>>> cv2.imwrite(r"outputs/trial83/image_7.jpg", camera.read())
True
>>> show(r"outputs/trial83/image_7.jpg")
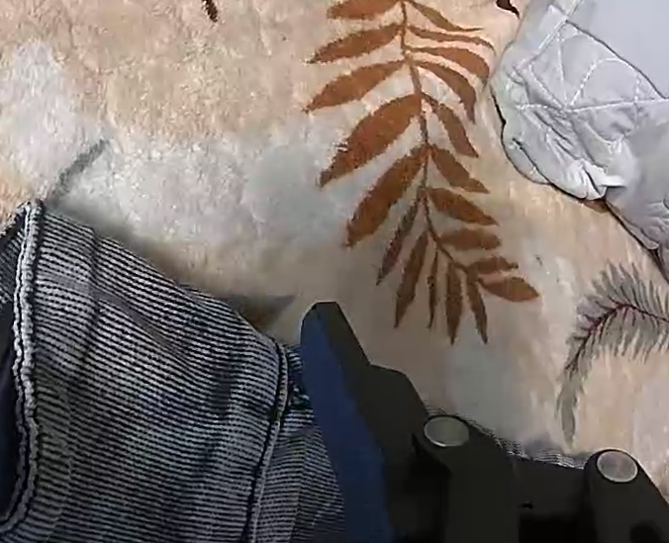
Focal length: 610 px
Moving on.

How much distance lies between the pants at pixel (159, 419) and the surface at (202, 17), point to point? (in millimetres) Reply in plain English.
It comes to 111 mm.

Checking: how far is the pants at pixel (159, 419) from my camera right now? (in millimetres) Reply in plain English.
118 mm or so.

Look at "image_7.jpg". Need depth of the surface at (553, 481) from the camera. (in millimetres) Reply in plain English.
84 mm from the camera.

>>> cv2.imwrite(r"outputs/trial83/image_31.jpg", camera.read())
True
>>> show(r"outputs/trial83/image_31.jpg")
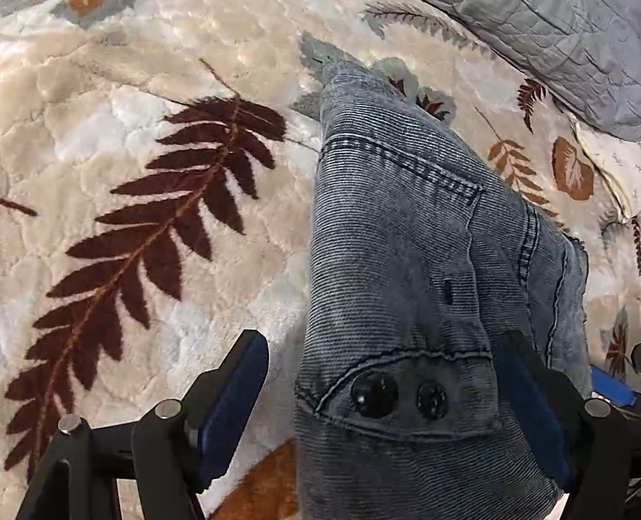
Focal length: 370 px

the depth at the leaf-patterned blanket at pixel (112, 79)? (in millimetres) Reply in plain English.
That's 140 mm.

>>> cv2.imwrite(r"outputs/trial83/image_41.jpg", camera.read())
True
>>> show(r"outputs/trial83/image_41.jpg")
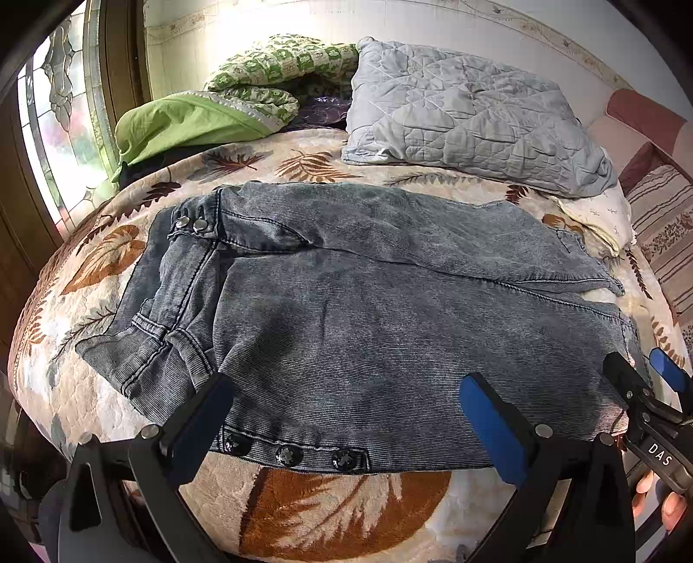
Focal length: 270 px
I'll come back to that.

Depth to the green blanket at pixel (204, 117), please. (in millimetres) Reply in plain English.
It's about 378 mm away.

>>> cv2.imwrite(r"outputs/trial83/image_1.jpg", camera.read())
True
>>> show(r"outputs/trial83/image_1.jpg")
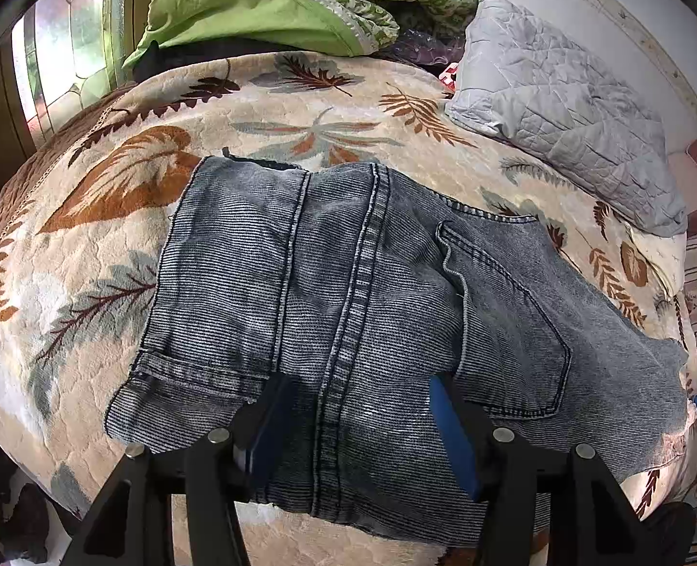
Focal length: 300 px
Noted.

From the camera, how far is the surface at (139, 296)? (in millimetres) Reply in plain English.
Estimated at 141 mm.

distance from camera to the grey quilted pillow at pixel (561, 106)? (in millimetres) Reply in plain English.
The depth is 329 mm.

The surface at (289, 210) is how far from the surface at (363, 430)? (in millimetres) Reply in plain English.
They're about 101 mm apart.

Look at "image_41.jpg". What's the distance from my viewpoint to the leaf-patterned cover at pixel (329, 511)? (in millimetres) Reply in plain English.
Looks like 123 mm.

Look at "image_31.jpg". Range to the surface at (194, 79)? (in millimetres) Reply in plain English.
164 mm.

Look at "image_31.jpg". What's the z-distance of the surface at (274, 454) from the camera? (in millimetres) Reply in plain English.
Its depth is about 130 mm.

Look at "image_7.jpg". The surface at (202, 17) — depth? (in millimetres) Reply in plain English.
It's roughly 159 mm from the lens.

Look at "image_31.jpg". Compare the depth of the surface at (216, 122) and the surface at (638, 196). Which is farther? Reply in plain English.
I think the surface at (638, 196).

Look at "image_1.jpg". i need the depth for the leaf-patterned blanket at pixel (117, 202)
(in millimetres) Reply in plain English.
Approximately 164 mm.

